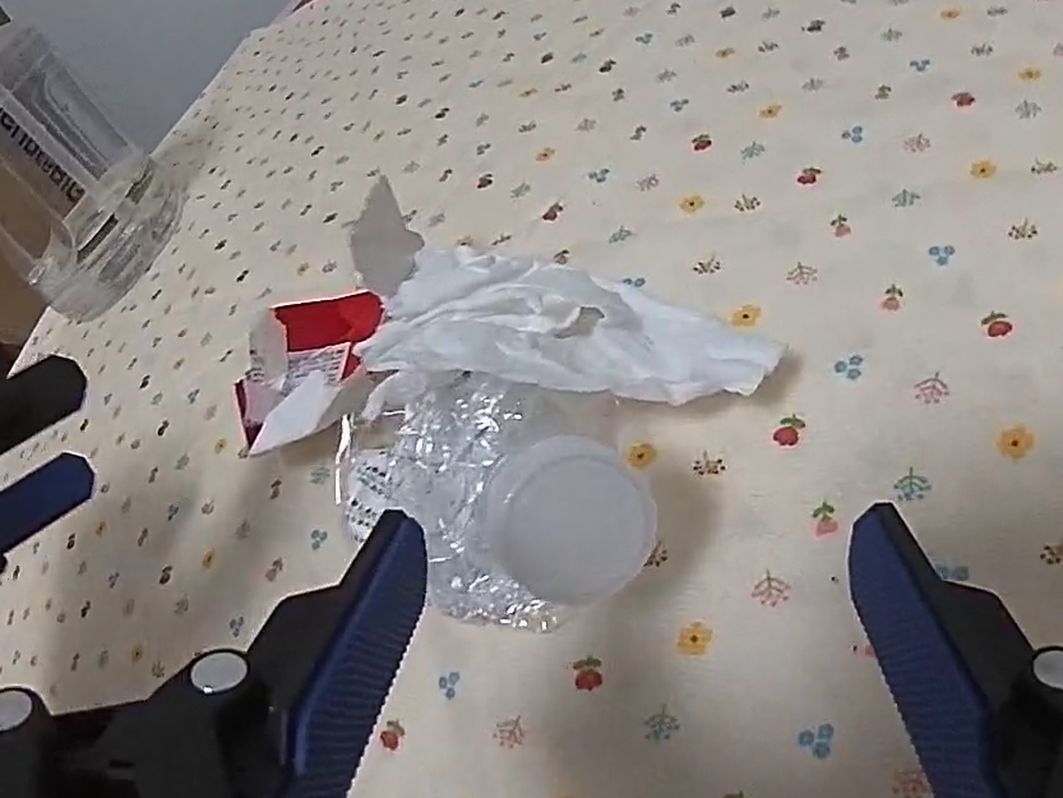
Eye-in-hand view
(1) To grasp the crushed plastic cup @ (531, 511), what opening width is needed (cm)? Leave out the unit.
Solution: 3.3
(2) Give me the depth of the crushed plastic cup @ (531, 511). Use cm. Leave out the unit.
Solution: 14.0
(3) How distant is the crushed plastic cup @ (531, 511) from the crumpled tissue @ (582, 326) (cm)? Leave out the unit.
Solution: 7.2
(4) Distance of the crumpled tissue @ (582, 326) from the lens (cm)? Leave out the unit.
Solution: 20.4
